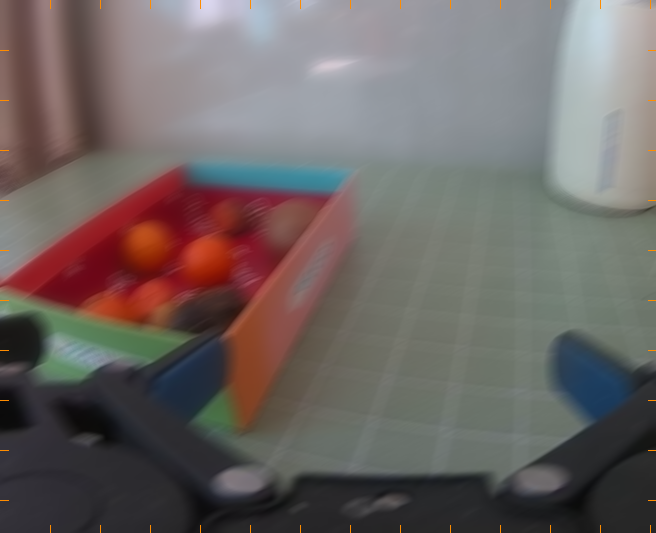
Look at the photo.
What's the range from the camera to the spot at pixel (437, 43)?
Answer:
53.9 cm
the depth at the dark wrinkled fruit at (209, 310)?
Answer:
27.6 cm
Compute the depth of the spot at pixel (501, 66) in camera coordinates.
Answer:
52.4 cm
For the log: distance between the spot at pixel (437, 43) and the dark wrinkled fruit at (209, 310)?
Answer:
43.3 cm
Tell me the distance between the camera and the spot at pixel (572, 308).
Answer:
30.6 cm
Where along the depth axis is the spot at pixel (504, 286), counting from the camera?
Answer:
34.2 cm
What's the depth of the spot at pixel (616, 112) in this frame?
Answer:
38.7 cm
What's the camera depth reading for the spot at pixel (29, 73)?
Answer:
67.7 cm
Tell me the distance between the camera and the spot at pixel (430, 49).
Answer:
54.6 cm
